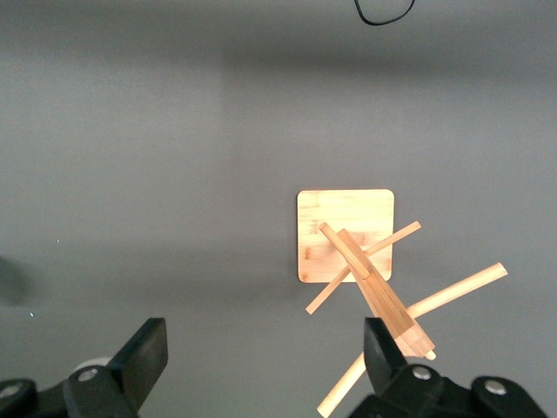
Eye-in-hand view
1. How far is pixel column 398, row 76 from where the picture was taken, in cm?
Measured from the camera, pixel column 398, row 76 is 54.5 cm away.
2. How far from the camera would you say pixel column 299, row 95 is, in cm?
The depth of pixel column 299, row 95 is 55.1 cm.
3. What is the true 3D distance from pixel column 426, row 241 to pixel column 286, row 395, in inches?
A straight line from pixel column 426, row 241 to pixel column 286, row 395 would be 15.2 in long.
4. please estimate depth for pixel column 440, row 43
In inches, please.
Pixel column 440, row 43 lies at roughly 21.1 in from the camera.
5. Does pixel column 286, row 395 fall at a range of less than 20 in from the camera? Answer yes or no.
no
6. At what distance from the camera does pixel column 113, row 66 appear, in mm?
Looking through the camera, pixel column 113, row 66 is about 549 mm away.
